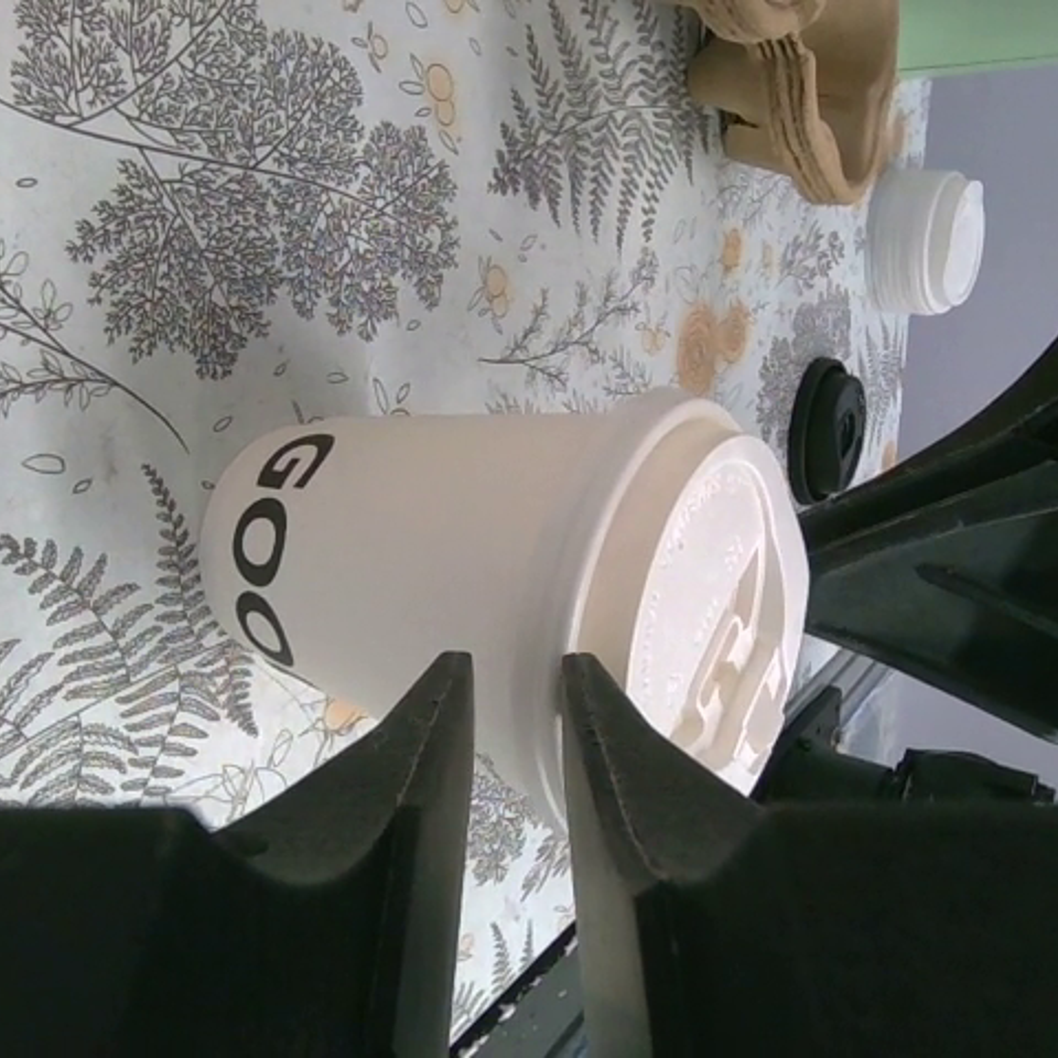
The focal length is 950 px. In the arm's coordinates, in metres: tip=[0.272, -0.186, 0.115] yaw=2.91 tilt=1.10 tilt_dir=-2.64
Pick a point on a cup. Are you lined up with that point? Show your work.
Cup: at (512, 538)
Spot straight below the gripper: (124, 560)
Error right in the picture ≈ 0.013 m
Error up in the picture ≈ 0.015 m
Picture right, in the arm's axes = (cos(yaw), sin(yaw)) = (cos(2.91), sin(2.91)) = (-0.973, 0.230)
Picture up, in the arm's axes = (-sin(yaw), cos(yaw)) = (-0.230, -0.973)
Move = error right * picture right + error up * picture up = 0.013 * (-0.973, 0.230) + 0.015 * (-0.230, -0.973) = (-0.016, -0.012) m
Goal = tip + move = (0.272, -0.186) + (-0.016, -0.012) = (0.256, -0.198) m
Length of the move = sqrt((-0.016)^2 + (-0.012)^2) = 0.02000 m
Lined up (within 0.02 m)? 0.02000 >= 0.02, so no
